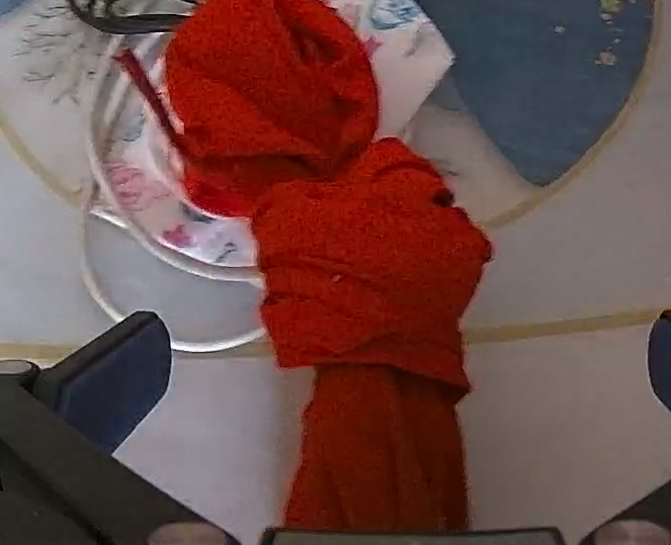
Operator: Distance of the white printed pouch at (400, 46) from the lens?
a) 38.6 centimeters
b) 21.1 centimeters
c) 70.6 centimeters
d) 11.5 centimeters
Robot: b
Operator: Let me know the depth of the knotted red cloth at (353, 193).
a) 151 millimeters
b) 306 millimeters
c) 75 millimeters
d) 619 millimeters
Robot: a
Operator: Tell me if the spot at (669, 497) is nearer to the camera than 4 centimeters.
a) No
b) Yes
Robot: a
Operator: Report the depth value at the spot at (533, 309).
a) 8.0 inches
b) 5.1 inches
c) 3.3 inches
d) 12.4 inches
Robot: a
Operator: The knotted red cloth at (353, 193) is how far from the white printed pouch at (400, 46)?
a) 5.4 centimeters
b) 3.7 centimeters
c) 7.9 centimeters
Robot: c
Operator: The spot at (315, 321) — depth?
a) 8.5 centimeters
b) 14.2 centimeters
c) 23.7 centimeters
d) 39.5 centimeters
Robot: b
